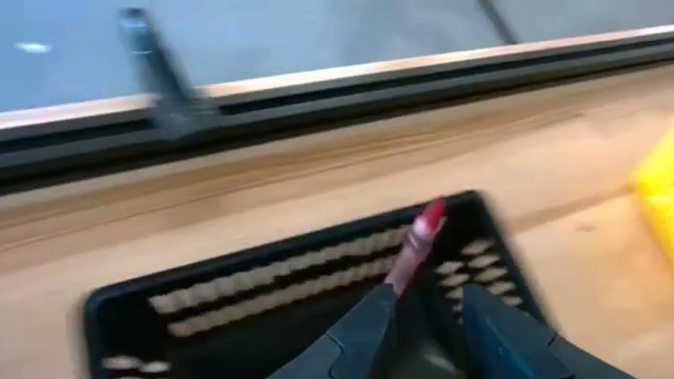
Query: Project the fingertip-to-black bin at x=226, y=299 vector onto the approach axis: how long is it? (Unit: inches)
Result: 1.8 inches
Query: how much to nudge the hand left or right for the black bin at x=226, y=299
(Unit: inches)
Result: 3.0 inches left
